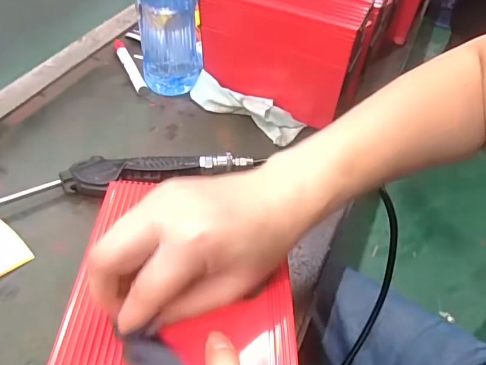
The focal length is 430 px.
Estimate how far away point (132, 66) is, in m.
0.587
